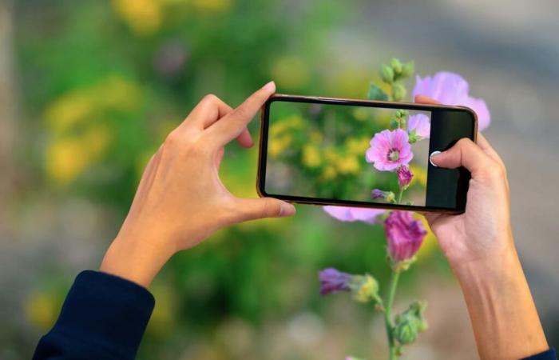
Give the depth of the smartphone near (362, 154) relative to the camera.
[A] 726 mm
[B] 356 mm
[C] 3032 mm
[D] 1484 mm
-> [A]
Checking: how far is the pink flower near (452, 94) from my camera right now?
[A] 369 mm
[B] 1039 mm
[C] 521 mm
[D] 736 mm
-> [D]
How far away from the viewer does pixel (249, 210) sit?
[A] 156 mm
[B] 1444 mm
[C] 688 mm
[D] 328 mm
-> [C]
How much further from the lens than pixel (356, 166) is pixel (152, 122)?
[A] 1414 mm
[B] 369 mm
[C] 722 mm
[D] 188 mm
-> [B]
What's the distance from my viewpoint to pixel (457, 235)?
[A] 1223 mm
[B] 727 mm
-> [B]
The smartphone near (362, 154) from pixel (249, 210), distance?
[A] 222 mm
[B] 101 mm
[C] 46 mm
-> [B]
